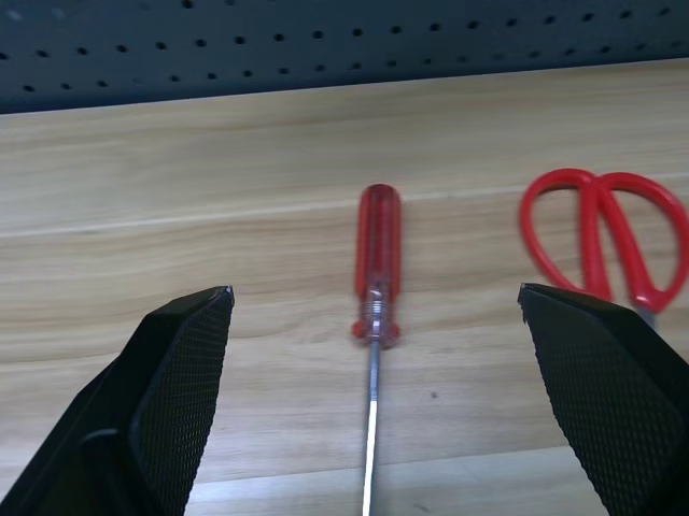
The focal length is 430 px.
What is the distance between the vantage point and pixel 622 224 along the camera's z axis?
0.231 m

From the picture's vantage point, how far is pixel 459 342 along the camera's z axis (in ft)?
0.692

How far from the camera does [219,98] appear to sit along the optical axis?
0.298 metres

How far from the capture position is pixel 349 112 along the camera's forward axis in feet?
0.941

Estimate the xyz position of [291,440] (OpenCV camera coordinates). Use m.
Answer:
(-0.025, 0.082, 0.192)

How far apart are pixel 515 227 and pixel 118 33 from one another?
10.43 inches

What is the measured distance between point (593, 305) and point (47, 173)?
12.50 inches

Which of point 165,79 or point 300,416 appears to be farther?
point 165,79

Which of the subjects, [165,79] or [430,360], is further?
[165,79]

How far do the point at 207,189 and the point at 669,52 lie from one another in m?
0.320

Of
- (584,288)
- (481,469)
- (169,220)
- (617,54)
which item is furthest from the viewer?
(617,54)

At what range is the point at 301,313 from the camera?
0.725 ft

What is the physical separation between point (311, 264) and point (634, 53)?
0.858 feet

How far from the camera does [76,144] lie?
0.286 m

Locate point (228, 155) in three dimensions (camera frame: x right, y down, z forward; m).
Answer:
(-0.075, -0.068, 0.274)

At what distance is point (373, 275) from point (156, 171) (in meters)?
0.160

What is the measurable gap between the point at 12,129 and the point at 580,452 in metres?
0.374

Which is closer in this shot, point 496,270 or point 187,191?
point 496,270

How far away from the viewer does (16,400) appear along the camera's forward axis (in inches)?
8.13

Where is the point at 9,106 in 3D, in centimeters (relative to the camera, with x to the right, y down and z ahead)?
(-24.4, -11.1, 30.4)

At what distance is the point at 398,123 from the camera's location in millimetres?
281

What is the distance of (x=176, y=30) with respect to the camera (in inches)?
10.13

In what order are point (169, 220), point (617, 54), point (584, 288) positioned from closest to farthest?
point (584, 288)
point (169, 220)
point (617, 54)
